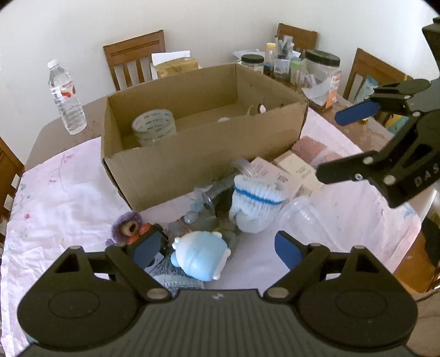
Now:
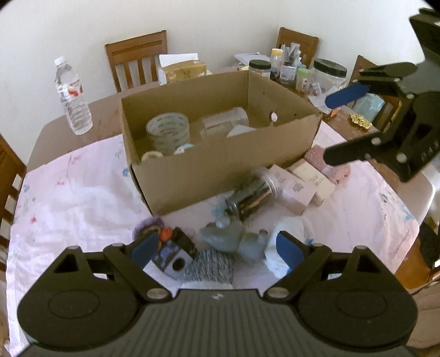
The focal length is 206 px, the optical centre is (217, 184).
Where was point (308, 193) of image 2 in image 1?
[293, 186]
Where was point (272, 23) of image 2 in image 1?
[271, 20]
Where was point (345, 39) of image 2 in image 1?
[344, 32]
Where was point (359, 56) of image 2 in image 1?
[358, 49]
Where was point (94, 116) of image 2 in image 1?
[88, 116]
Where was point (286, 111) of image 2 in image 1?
[273, 102]
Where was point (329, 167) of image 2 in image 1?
[319, 159]
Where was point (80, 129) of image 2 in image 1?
[75, 129]
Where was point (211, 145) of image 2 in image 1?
[182, 137]
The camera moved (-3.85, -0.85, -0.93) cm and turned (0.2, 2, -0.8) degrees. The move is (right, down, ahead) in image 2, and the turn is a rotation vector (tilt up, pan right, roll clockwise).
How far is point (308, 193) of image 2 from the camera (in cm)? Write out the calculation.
Match in image 1: (293, 186)
Lens distortion: too large to triangulate
Estimated depth ≈ 27.6 cm
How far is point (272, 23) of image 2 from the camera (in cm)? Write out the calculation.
Match in image 1: (271, 20)
Lens distortion: too large to triangulate
Estimated depth ≈ 118.3 cm
